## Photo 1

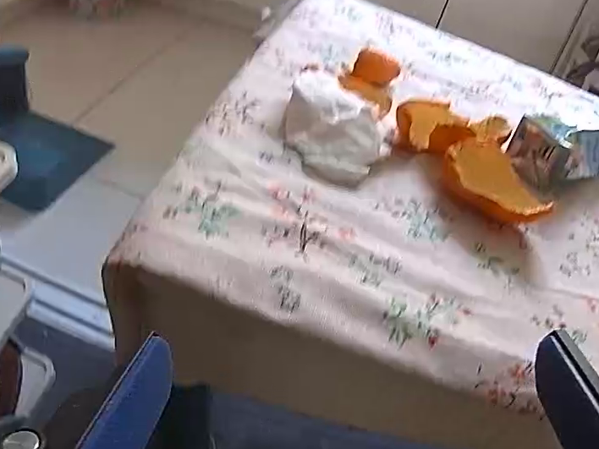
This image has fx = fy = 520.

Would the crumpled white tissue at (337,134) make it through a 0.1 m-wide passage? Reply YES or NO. YES
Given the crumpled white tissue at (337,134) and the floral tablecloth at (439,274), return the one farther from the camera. Comparing the crumpled white tissue at (337,134) with the floral tablecloth at (439,274), the object at greater depth is the crumpled white tissue.
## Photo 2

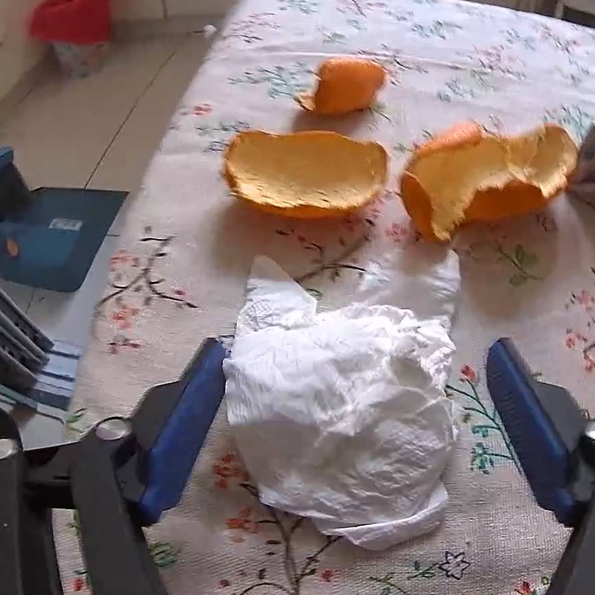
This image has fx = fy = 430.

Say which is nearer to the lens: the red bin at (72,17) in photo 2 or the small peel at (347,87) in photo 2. Weighing the red bin at (72,17) in photo 2 against the small peel at (347,87) in photo 2 for camera distance, the nearer is the small peel.
